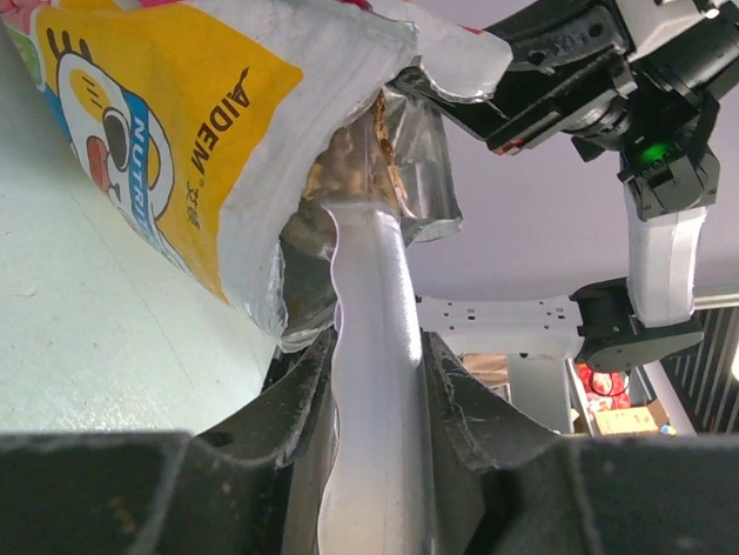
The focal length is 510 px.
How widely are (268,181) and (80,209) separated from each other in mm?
202

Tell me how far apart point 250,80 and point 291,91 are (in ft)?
0.051

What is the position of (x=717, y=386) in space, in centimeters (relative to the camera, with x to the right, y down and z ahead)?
(261.5, 81.6, 364.5)

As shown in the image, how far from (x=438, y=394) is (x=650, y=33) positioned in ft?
0.935

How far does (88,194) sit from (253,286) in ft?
0.657

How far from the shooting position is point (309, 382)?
10.0 centimetres

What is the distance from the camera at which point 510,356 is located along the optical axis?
1225mm

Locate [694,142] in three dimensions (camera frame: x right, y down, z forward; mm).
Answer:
(242, -100, 362)

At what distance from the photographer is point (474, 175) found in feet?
2.693

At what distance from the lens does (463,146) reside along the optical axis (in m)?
0.790

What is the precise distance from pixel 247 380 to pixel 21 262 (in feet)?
0.851

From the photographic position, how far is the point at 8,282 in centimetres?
25.8

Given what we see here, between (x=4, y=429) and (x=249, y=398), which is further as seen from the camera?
(x=249, y=398)

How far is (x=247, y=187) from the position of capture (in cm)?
17.0

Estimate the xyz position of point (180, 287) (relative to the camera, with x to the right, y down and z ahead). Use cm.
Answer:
(-14.9, 0.8, 40.4)

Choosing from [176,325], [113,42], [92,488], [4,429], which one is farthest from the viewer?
[176,325]

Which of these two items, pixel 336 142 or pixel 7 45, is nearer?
pixel 336 142

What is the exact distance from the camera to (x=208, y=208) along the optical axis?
0.182 meters

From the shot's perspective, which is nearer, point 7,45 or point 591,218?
point 7,45

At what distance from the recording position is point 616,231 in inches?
33.57

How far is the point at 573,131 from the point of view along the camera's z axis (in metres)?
0.351

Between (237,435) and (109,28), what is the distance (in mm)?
186

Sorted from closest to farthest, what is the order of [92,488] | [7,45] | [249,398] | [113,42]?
1. [92,488]
2. [113,42]
3. [7,45]
4. [249,398]
